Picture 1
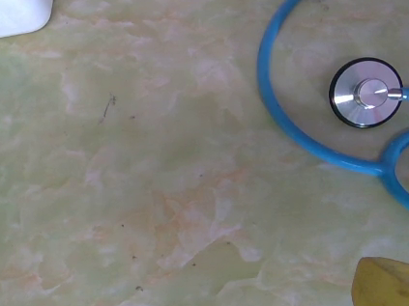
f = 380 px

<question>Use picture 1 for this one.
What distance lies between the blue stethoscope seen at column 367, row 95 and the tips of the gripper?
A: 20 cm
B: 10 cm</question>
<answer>A</answer>
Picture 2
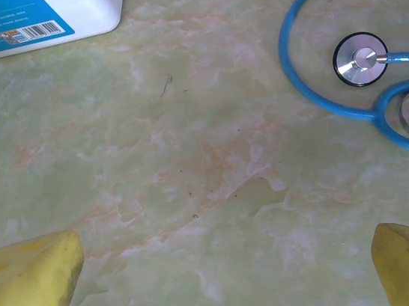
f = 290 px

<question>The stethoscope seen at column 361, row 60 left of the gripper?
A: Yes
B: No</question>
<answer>B</answer>
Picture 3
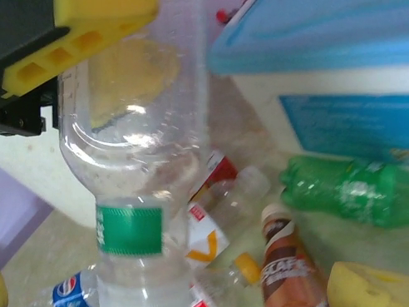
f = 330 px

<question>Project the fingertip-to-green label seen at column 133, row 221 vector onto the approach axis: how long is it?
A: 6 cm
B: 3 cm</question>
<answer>B</answer>
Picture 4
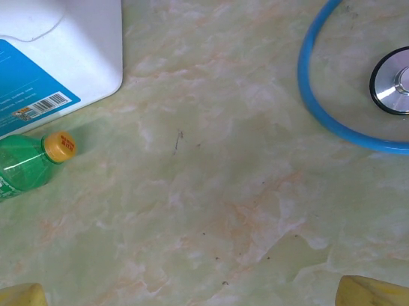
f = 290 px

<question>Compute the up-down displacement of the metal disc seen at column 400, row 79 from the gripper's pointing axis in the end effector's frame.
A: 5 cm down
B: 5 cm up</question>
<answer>B</answer>
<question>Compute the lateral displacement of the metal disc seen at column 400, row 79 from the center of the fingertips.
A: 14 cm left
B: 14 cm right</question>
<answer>B</answer>
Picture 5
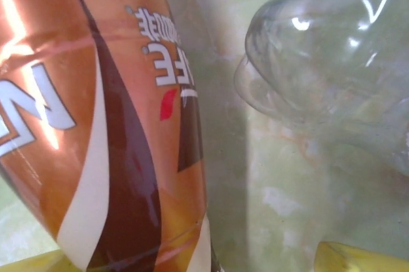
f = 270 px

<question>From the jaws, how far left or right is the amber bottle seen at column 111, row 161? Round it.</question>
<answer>2 cm left.</answer>
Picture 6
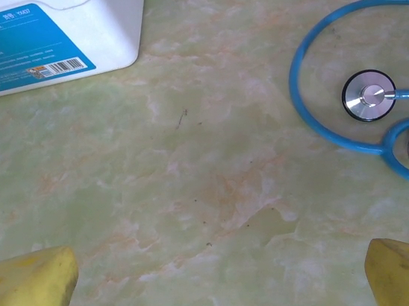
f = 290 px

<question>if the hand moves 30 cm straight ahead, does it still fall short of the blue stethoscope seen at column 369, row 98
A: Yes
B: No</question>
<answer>B</answer>
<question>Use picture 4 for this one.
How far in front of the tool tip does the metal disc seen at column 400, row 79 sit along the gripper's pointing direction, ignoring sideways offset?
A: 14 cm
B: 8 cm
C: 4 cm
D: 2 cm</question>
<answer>A</answer>
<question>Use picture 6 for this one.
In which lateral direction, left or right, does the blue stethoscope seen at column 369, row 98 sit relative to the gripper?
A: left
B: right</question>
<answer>B</answer>
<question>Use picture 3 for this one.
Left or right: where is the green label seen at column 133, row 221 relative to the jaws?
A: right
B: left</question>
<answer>B</answer>
